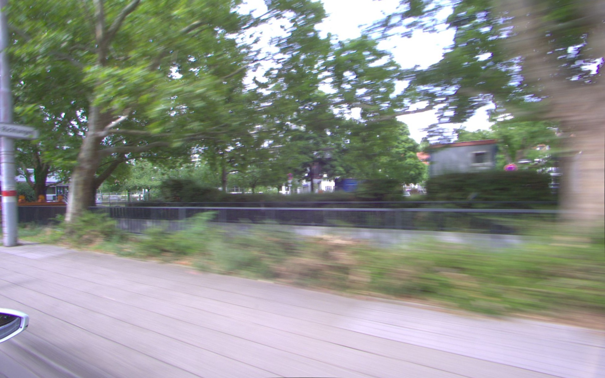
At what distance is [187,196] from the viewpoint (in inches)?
653

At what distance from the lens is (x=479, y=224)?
9600 millimetres

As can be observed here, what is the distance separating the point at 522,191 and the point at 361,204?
5.08 meters

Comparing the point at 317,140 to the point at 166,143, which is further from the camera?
the point at 317,140

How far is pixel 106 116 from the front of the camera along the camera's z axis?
926 cm

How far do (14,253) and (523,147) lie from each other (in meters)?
28.1

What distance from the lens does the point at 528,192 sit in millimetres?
8792

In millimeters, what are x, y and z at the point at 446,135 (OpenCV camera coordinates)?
(5339, -2125, 11523)

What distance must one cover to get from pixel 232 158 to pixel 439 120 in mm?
13409

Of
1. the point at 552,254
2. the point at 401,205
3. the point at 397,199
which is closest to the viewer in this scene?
the point at 552,254

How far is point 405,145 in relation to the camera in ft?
153

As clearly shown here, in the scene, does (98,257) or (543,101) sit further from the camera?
(98,257)

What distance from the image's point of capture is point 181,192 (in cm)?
1740

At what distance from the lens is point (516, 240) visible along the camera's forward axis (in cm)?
830

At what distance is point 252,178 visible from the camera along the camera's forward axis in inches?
1412

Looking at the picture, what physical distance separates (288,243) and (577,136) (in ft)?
13.5

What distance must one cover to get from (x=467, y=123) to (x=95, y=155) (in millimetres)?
13420

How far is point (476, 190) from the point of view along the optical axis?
31.7ft

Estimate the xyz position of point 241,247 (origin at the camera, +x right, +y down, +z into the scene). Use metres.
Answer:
(-1.19, 0.98, 6.00)

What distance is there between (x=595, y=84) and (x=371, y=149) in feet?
27.0

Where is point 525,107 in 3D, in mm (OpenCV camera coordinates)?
(3202, -1208, 4447)

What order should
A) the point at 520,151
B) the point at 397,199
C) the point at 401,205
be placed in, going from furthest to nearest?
the point at 520,151 → the point at 397,199 → the point at 401,205

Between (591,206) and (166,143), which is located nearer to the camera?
(591,206)
